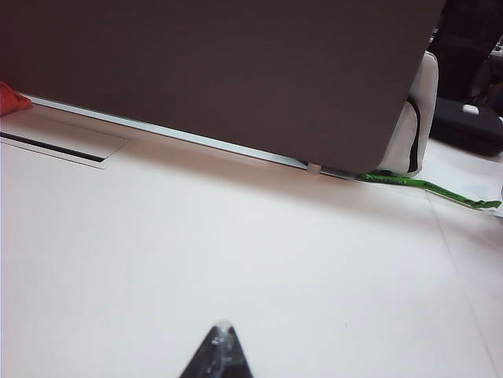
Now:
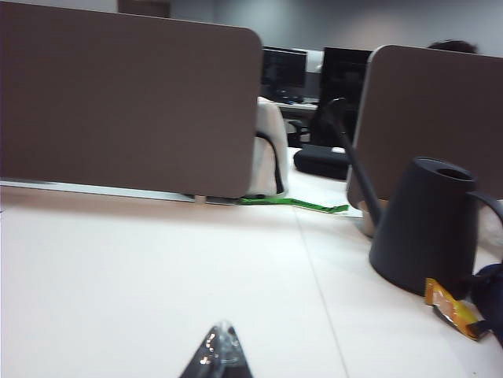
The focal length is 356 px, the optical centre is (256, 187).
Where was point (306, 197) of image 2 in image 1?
[442, 180]
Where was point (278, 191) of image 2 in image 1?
[410, 170]
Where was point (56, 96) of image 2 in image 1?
[171, 26]
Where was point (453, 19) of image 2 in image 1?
out of view
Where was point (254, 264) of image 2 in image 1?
[392, 283]
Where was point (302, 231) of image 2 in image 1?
[444, 234]
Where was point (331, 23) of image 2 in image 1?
out of view
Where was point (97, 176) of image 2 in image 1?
[206, 125]
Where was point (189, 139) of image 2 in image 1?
[319, 97]
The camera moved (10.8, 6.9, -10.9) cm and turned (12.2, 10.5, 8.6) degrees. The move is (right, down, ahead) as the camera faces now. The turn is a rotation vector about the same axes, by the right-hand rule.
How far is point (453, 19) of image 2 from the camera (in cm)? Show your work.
Same point in image 1: out of view, so can't triangulate
Estimated depth ~ 413.6 cm
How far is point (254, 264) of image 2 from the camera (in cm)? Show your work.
Same point in image 1: (392, 283)
Lens distortion: small
Without the rotation = (392, 283) rotated by (-12.2, -10.5, -8.6) degrees = (347, 344)
Shift in x = 347 - 254 = 93 px
Pixels from centre = 347 - 256 = 91 px
Depth = (focal length * move right - pixels from centre * move ahead) / shift = (356 * 10.8 - 91 * (-10.9)) / 93 = (3844.8 - (-991.9)) / 93 = 4836.7 / 93 = 52.0 cm
